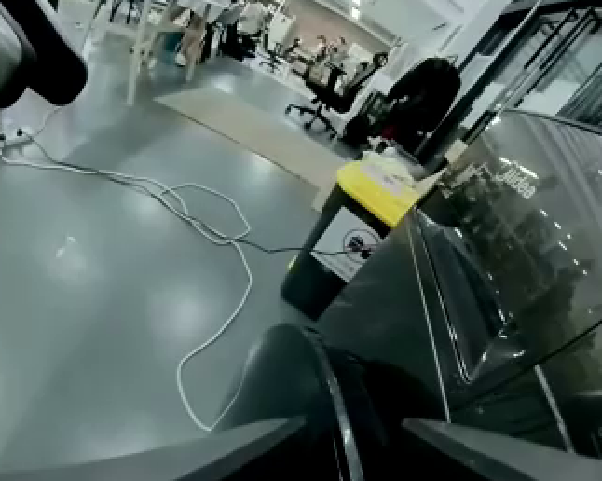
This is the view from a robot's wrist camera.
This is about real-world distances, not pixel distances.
- Give me the direct distance from the spot at pixel (103,261) to the spot at pixel (515,347). Answer in a sentence.
- It's about 104.4 centimetres.
- What's the distance from my viewpoint to the spot at pixel (506,96)? Tell me briefly.
- Approximately 183.8 centimetres.
- Along the viewing direction, how far away is the spot at pixel (515,347)? Tell me briefly.
- 8.4 centimetres or so.
- The spot at pixel (172,248) is how far from the spot at pixel (506,96)? Answer in a sentence.
- The distance is about 257.8 centimetres.
- Tell me the distance from the viewpoint to the spot at pixel (465,123). Tell me briefly.
- Approximately 236.3 centimetres.
